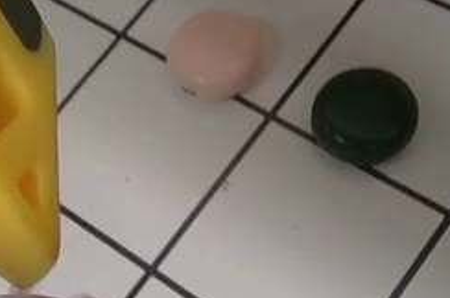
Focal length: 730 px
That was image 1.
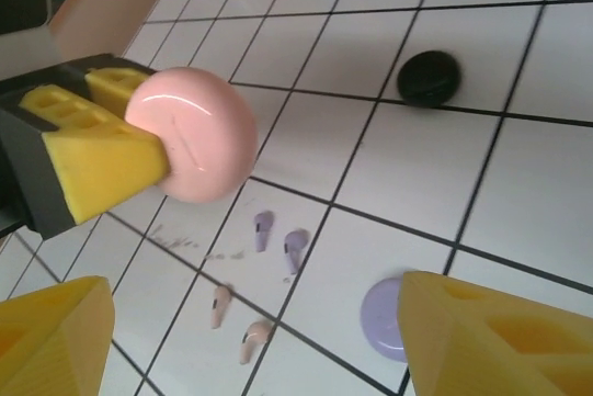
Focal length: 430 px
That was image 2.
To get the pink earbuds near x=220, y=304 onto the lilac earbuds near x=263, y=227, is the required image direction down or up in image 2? up
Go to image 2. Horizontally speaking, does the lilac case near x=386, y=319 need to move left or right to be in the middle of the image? left
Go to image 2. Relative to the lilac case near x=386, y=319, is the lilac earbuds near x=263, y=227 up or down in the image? up
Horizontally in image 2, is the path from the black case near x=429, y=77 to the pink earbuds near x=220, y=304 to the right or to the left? left
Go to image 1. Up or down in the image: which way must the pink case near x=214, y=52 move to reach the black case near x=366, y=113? down
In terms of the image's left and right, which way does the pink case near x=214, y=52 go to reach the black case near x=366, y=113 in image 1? right
